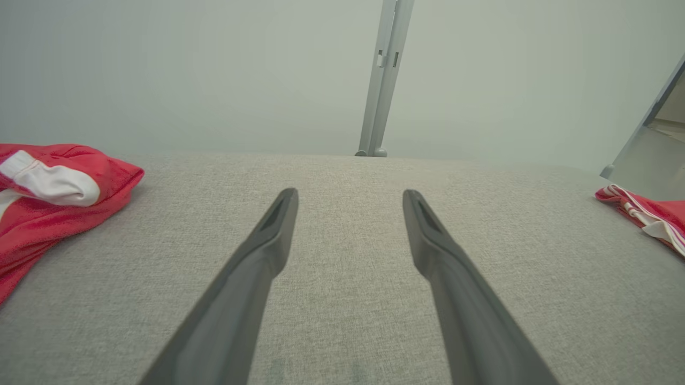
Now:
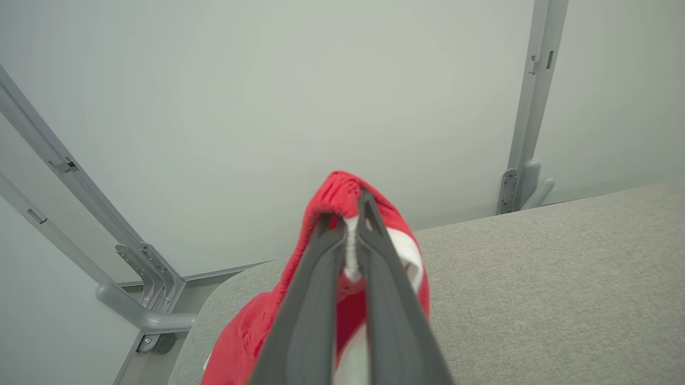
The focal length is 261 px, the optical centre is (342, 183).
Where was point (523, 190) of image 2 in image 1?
hidden
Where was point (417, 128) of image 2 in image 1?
[279, 87]
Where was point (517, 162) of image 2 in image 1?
[367, 147]
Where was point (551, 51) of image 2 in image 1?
[396, 52]
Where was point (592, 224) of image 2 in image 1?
[365, 160]
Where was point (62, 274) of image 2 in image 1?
out of view
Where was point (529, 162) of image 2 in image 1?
[377, 149]
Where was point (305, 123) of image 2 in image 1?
[168, 49]
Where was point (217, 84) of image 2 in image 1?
out of view
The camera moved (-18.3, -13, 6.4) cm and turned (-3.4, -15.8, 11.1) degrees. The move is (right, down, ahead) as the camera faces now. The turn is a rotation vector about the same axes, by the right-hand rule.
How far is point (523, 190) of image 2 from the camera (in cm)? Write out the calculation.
In image 1: hidden, so can't triangulate
Estimated depth ~ 67.2 cm
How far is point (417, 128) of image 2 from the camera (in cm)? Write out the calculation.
In image 1: (279, 87)
Lens distortion: small
With the camera's turn undone = (279, 87) rotated by (3.4, 15.8, -11.1) degrees = (333, 80)
Parallax in x = 333 - 417 = -84 px
Pixels from centre = 333 - 342 = -9 px
Depth = (focal length * move right - pixels from centre * move ahead) / parallax = (261 * (-18.3) - (-9) * 6.4) / (-84) = (-4776.3 - (-57.6)) / (-84) = -4718.7 / (-84) = 56.2 cm
